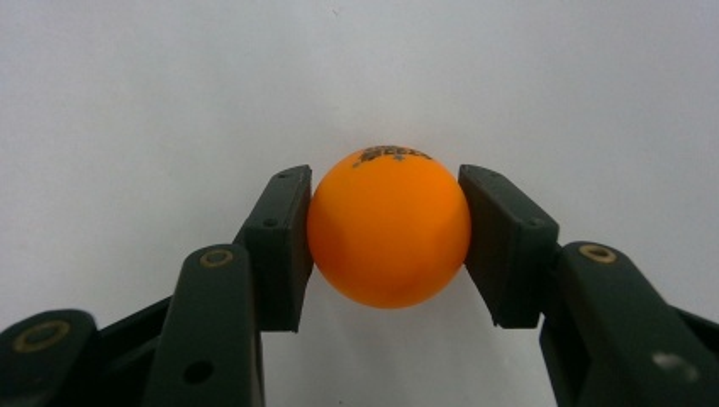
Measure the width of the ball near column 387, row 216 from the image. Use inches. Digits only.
1.6
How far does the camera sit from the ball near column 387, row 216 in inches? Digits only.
3.4
